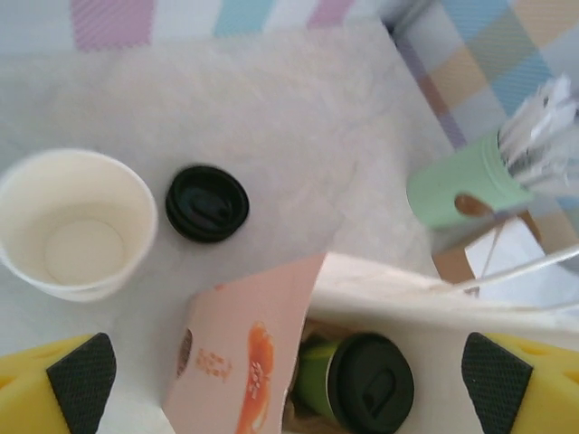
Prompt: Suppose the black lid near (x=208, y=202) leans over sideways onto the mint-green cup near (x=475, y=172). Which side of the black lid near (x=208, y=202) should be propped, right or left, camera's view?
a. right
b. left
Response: a. right

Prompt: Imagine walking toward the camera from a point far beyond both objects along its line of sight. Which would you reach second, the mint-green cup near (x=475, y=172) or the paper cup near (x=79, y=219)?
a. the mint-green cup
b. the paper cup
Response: b. the paper cup

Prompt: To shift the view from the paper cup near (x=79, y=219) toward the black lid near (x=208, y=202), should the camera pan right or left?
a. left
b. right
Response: b. right

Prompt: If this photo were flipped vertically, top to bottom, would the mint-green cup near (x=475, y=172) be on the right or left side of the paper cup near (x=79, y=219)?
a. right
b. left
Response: a. right

